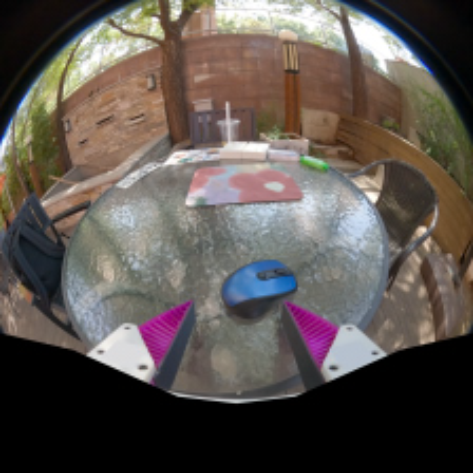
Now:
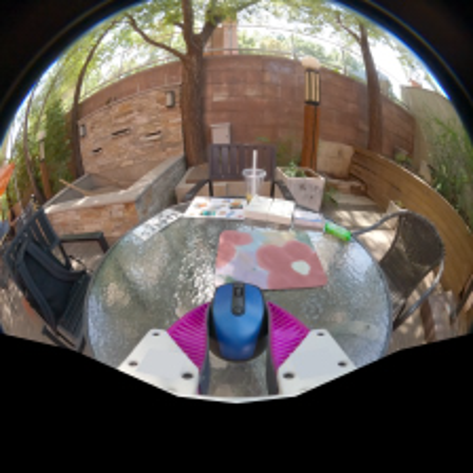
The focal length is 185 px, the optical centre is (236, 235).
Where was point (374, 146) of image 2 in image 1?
[360, 113]
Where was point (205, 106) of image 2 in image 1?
[187, 85]
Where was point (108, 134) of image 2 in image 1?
[93, 124]
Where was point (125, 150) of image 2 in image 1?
[111, 137]
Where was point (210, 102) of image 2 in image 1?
[191, 81]
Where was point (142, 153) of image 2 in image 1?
[127, 136]
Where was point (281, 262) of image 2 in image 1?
[254, 184]
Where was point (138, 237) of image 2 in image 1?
[118, 188]
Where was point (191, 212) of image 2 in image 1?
[170, 161]
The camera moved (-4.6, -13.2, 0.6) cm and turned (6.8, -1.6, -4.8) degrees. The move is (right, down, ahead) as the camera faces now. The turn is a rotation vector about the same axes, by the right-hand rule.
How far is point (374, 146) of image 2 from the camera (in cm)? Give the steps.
Same point in image 1: (360, 113)
Lens distortion: too large to triangulate
Estimated depth ≈ 233.1 cm
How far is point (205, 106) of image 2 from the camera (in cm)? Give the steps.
Same point in image 1: (187, 85)
Lens distortion: too large to triangulate
Estimated depth ≈ 266.3 cm
